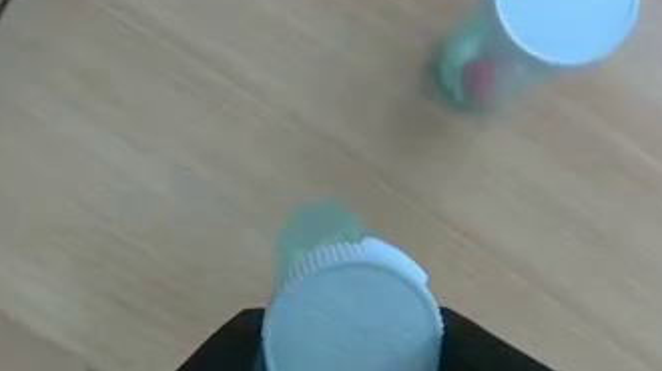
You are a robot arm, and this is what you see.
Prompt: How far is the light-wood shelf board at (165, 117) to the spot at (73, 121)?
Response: Around 2.5 cm

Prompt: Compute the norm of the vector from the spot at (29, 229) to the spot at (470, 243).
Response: Around 11.9 cm

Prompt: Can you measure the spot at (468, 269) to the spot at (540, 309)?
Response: Around 2.2 cm

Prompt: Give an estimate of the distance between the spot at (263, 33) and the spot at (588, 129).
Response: Around 9.1 cm

